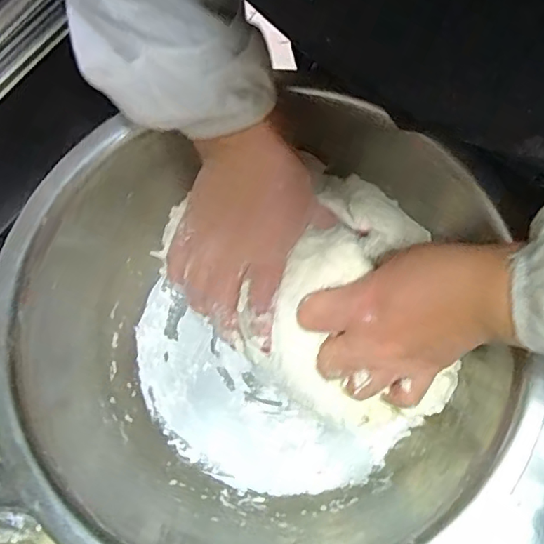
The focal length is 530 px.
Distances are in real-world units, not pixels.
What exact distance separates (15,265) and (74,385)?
9.6 cm

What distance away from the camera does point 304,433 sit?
0.421 metres

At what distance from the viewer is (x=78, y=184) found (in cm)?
39.1

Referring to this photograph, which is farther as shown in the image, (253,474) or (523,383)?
(253,474)

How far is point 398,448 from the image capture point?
0.404m

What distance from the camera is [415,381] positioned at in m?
0.340

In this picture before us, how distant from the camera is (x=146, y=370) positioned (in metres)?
0.449

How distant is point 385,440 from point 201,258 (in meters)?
0.205

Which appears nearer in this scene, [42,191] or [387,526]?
[387,526]

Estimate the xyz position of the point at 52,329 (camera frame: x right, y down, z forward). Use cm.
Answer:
(-15.1, 4.1, 38.6)

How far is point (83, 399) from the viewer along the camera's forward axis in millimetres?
401

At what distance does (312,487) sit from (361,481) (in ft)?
0.126

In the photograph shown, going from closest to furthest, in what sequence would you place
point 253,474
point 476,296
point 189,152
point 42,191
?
point 476,296, point 42,191, point 253,474, point 189,152

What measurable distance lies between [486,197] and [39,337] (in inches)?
12.56

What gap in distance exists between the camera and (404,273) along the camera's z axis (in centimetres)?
31.1

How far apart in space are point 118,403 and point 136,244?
130 millimetres

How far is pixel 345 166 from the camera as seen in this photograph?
17.56 inches

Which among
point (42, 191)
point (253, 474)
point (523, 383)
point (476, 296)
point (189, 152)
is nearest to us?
point (476, 296)

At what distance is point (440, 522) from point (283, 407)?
0.534 ft

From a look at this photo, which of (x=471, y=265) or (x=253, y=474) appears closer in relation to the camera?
(x=471, y=265)

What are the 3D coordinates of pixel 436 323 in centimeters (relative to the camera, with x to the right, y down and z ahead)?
(9.9, 3.1, 30.8)

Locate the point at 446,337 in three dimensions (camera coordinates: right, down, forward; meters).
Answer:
(0.108, 0.040, 0.316)

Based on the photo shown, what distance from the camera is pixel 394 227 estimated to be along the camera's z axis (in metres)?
0.397
